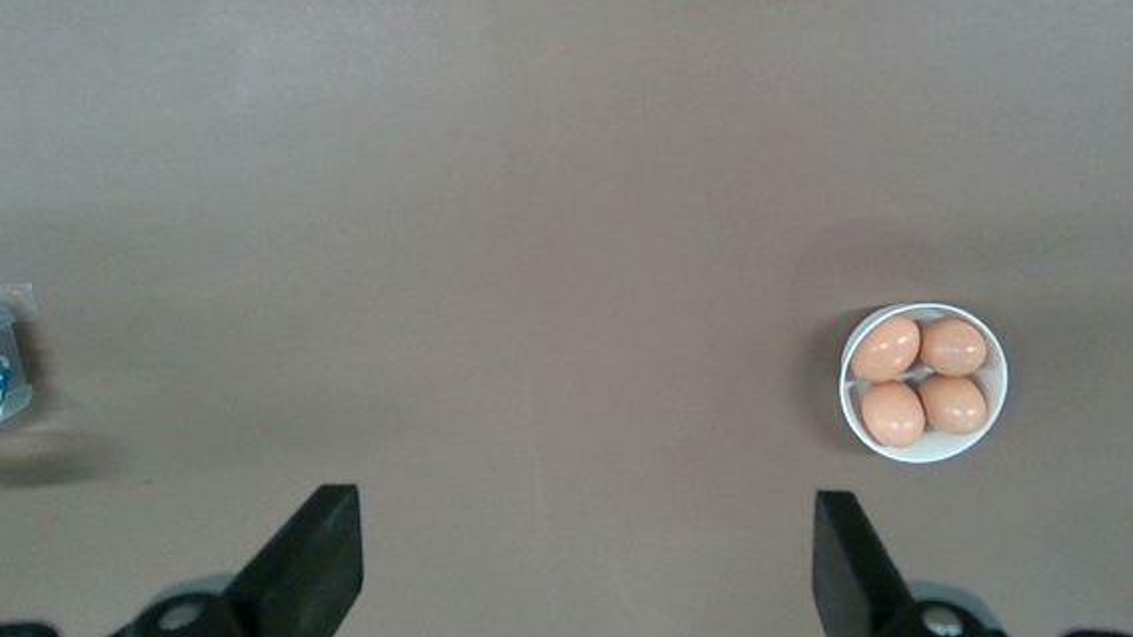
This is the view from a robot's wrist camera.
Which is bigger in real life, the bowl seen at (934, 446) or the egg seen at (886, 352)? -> bowl
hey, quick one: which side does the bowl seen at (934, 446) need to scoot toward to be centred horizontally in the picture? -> left
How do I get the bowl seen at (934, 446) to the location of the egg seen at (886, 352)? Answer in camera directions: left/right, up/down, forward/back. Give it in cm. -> 4.2 to the left, then 7.2 up, then 2.1 back
